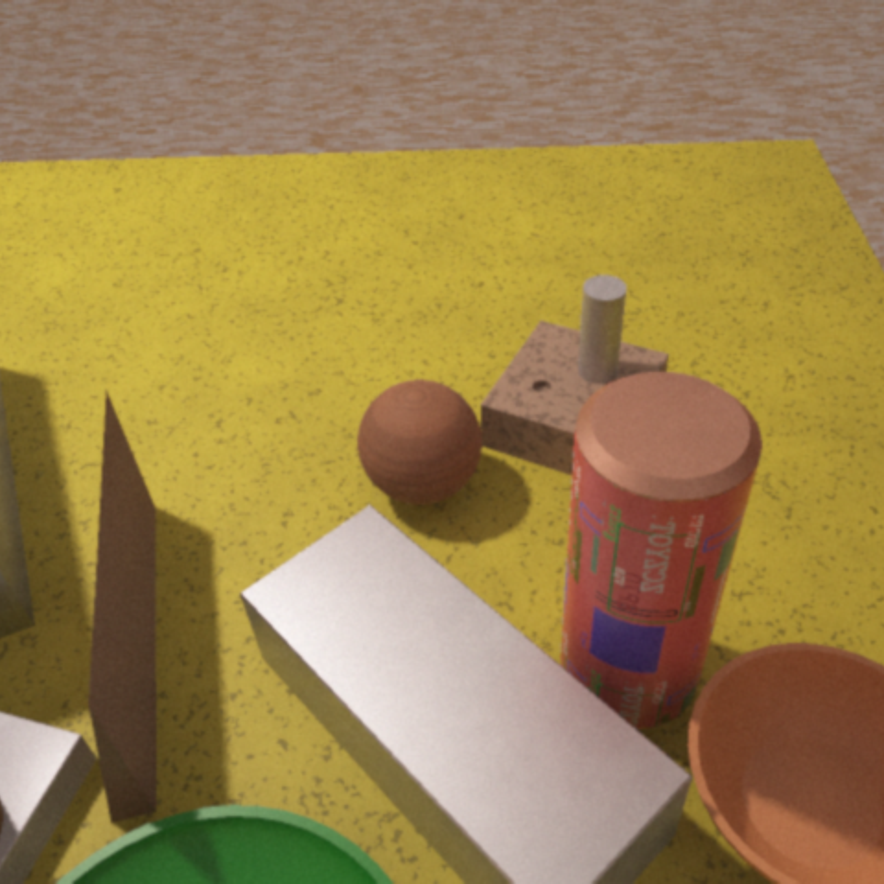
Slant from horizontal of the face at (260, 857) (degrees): 32 degrees
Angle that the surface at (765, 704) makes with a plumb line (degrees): 39 degrees
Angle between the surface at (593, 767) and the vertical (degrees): 90 degrees
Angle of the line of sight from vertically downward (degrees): 46 degrees
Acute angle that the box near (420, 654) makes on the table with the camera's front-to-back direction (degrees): 39 degrees
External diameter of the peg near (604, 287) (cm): 2 centimeters
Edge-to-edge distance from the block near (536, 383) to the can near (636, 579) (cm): 7 centimeters
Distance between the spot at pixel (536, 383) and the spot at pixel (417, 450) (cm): 9 centimeters
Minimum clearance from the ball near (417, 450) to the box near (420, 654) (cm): 3 centimeters
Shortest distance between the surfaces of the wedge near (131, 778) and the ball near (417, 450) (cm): 10 centimeters
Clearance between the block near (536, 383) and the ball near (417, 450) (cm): 1 centimeter
